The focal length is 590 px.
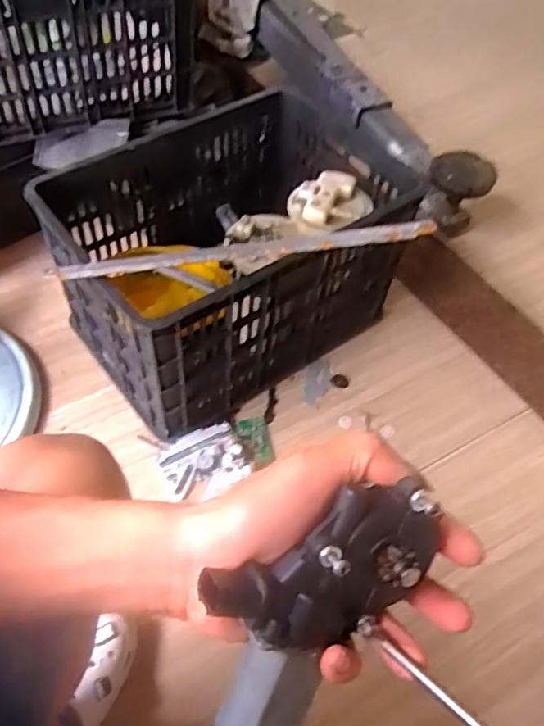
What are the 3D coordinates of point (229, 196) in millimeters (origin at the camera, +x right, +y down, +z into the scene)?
(-79, -300, 1088)

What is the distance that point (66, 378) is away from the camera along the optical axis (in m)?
0.95

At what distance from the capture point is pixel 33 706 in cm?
35.5

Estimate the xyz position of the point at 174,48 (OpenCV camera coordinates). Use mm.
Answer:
(-157, -497, 959)

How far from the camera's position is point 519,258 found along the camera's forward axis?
1.19m

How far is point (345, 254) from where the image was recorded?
853mm

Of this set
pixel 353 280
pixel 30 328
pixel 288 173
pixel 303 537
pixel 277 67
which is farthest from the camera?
pixel 277 67

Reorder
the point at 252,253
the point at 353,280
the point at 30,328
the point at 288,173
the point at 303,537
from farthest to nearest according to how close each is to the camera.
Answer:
the point at 288,173 → the point at 30,328 → the point at 353,280 → the point at 252,253 → the point at 303,537

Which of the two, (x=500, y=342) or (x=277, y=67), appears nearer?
(x=500, y=342)

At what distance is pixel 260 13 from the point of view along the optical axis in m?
1.58

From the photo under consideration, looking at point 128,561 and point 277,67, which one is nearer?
point 128,561

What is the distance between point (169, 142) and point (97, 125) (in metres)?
0.18

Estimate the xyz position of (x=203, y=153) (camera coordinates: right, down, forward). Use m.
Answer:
(-0.118, -0.351, 1.012)

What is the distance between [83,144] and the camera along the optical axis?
3.339ft

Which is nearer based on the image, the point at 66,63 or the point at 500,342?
the point at 66,63

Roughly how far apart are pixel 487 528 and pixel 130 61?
90.0cm

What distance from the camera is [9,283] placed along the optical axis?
3.454 feet

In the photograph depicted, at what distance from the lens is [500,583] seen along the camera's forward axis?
0.79 m

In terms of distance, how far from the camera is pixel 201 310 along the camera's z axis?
0.70 m

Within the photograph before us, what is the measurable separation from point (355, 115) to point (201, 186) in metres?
0.45

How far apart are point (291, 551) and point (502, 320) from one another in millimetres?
929

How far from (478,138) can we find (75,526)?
141.3cm

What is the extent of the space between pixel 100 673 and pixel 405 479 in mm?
532
